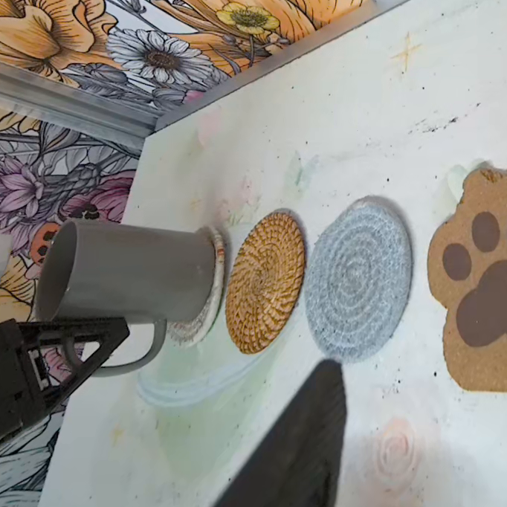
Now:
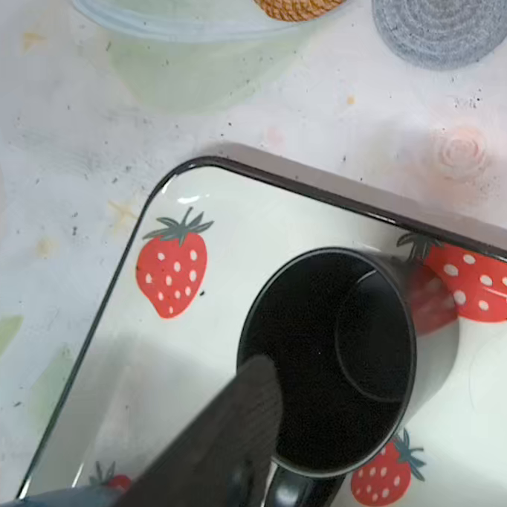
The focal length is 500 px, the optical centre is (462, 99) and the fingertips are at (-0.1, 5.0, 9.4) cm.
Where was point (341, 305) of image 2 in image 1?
out of view
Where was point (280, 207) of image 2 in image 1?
out of view
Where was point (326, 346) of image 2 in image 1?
out of view
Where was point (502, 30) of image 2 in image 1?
[400, 294]
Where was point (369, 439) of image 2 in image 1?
out of view
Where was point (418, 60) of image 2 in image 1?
[343, 357]
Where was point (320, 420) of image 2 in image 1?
out of view
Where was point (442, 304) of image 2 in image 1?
out of view
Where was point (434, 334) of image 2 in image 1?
out of view
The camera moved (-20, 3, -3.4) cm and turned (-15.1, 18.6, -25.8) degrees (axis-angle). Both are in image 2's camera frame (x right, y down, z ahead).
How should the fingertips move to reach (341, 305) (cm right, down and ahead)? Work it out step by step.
In image 1: out of view, so can't triangulate
Depth ~ 29.8 cm
Right of the camera ~ -7.2 cm
Down from the camera ~ 11.4 cm
Offset = (right, down, depth) - fingertips = (-7.2, 11.4, 29.8) - (-0.1, 5.0, 9.4) = (-7.1, 6.4, 20.4) cm
Between the fingers? no
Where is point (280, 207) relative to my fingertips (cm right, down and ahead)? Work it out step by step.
In image 1: out of view, so can't triangulate
Depth ~ 33.1 cm
Right of the camera ~ -12.0 cm
Down from the camera ~ 6.6 cm
Offset = (right, down, depth) - fingertips = (-12.0, 6.6, 33.1) - (-0.1, 5.0, 9.4) = (-11.9, 1.6, 23.7) cm
Between the fingers? no
